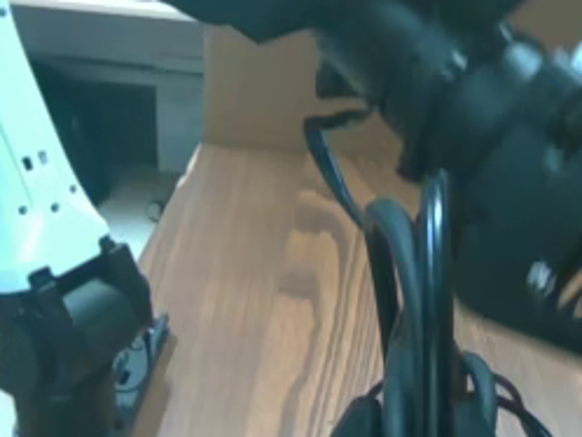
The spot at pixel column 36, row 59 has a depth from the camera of 239.7 cm.
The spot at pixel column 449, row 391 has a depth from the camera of 8.6 cm.
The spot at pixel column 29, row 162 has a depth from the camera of 46.2 cm.
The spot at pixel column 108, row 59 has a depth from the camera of 234.3 cm.
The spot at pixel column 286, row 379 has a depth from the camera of 64.8 cm.
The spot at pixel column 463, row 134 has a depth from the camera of 21.9 cm.
